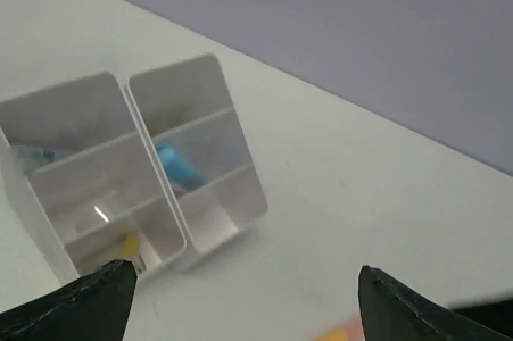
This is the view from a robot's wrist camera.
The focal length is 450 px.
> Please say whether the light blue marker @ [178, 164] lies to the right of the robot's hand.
nope
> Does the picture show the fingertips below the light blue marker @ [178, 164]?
Yep.
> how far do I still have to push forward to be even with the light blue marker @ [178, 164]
20.4cm.
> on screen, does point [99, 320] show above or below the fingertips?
Below.
